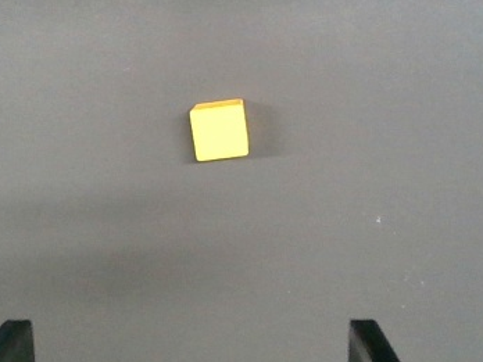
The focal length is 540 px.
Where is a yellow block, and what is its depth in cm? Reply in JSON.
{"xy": [219, 132], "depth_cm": 51.1}
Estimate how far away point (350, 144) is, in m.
0.56
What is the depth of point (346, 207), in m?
0.57
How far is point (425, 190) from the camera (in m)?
0.56
